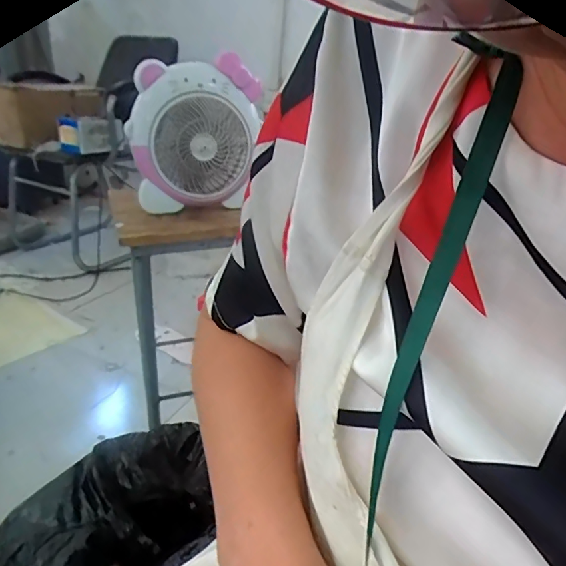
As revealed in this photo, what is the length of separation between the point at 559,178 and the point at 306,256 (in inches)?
4.70

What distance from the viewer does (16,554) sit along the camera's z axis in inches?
25.26

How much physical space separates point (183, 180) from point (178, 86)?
0.176m

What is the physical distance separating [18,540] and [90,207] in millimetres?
1982

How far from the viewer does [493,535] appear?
183mm

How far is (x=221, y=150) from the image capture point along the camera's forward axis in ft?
3.034

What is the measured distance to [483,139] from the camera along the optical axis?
175mm

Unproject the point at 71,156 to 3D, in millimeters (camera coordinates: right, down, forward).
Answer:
(-800, -480, 1820)

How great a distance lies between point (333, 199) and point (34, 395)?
4.428 feet

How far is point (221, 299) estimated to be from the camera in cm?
36.1

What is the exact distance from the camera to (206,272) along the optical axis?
1.896 metres

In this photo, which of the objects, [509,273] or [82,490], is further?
[82,490]

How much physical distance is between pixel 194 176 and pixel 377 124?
740 mm

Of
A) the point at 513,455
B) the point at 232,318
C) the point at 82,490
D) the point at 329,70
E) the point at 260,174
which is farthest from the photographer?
the point at 82,490

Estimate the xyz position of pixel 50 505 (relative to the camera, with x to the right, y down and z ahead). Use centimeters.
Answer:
(-34.5, 33.0, 71.3)

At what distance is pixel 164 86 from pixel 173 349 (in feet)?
2.325

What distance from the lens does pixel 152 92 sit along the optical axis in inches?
35.44

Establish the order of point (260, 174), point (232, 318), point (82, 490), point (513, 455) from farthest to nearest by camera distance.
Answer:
point (82, 490) > point (232, 318) > point (260, 174) > point (513, 455)

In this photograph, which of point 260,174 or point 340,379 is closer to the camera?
point 340,379

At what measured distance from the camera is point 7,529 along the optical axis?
2.295 feet

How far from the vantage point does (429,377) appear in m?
0.187

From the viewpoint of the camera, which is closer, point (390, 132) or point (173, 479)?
point (390, 132)

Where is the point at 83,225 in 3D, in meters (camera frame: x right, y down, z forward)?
(-0.922, -0.266, 2.225)
